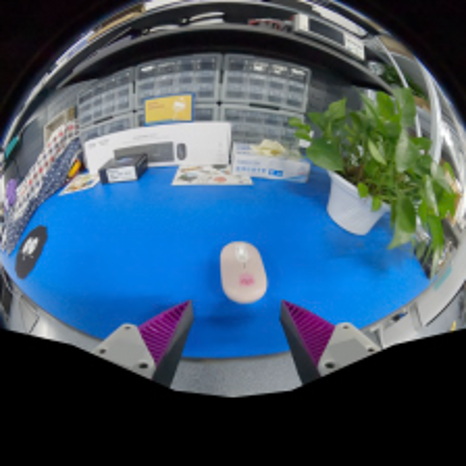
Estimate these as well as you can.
Looking at the image, the mouse is positioned relative to the leafy plant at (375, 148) in this vertical direction: down.
In the frame, the leafy plant relative to the mouse is on the right.
